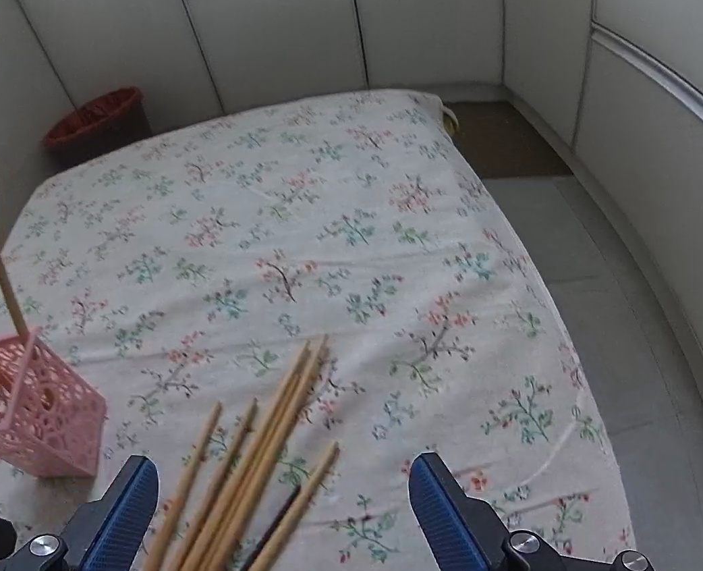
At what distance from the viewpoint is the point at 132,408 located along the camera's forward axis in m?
0.27

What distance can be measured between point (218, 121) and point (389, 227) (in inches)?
12.80

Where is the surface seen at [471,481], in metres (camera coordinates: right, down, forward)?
(0.076, 0.113, 0.222)

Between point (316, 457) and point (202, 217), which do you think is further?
point (202, 217)

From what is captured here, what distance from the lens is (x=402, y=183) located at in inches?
15.90

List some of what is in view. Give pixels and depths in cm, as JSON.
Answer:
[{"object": "flowered cloth", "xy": [284, 254], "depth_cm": 35.8}]

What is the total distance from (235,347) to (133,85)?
976mm

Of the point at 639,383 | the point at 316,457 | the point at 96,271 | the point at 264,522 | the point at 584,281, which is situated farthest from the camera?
the point at 584,281

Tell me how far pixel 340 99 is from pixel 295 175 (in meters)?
0.18

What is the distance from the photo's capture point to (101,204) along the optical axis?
44.8 cm

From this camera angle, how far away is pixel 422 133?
0.46 m

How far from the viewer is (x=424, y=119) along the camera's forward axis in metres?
0.49

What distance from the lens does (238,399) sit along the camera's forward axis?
27.4cm

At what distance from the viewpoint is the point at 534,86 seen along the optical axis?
912 millimetres

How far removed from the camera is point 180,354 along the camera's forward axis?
302 millimetres

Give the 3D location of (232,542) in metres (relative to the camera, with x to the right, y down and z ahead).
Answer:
(-0.066, 0.150, 0.203)

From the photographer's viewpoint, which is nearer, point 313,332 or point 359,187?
point 313,332

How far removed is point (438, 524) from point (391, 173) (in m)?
0.37
